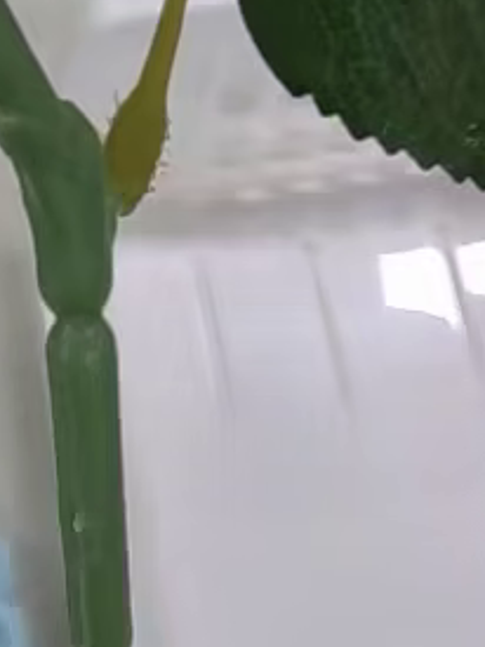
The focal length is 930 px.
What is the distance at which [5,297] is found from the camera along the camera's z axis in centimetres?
40.0

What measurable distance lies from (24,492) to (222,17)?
244mm

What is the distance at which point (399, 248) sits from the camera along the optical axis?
16.80 inches

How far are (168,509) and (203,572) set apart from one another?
2.9 centimetres

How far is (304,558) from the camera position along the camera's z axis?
374 mm

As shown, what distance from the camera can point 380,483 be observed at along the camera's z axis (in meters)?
0.388

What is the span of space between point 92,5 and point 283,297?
0.172 metres

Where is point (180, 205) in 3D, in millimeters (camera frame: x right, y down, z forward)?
(-28, -52, 418)

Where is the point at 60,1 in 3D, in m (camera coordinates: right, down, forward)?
(-0.088, -0.154, 0.452)

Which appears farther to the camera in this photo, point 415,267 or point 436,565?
point 415,267

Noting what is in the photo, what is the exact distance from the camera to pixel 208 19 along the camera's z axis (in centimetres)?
45.7

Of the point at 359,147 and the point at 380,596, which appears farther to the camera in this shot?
the point at 359,147

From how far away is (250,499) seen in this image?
0.379m

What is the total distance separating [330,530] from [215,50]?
230mm

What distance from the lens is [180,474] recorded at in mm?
378

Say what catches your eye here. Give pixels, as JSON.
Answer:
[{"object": "green stem", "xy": [88, 563]}]

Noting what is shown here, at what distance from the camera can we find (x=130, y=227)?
41.2 cm
